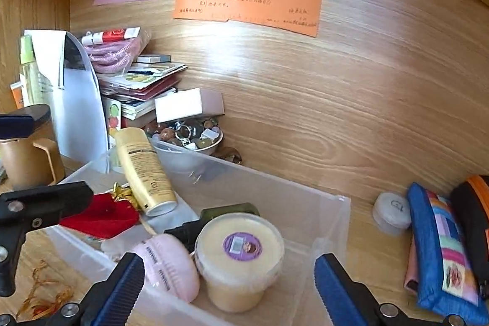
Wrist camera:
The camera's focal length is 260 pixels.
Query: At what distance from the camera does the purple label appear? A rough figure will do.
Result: roughly 191mm
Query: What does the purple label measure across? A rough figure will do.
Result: roughly 29mm
